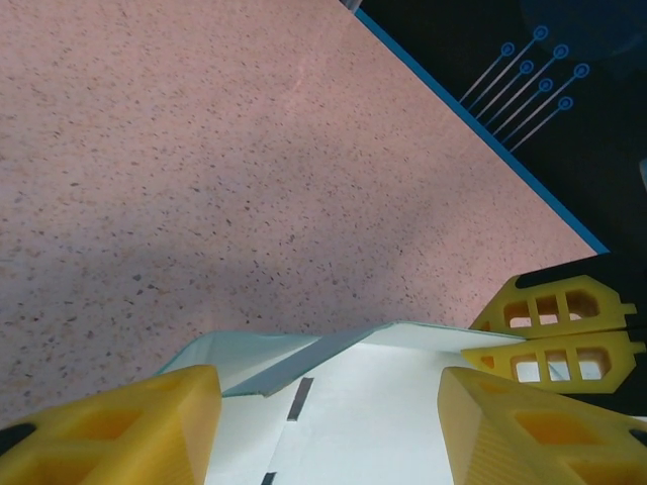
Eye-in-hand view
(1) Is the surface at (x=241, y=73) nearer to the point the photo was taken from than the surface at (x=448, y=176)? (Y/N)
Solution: Y
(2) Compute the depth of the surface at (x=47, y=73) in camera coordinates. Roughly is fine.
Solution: 264 millimetres
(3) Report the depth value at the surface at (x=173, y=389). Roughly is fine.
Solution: 77 millimetres
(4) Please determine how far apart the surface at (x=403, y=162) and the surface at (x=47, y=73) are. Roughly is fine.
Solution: 318 millimetres
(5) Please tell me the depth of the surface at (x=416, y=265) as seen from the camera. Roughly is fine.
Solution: 338 millimetres
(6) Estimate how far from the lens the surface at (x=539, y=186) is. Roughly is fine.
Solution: 589 millimetres
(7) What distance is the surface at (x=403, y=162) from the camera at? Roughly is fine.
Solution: 422 millimetres
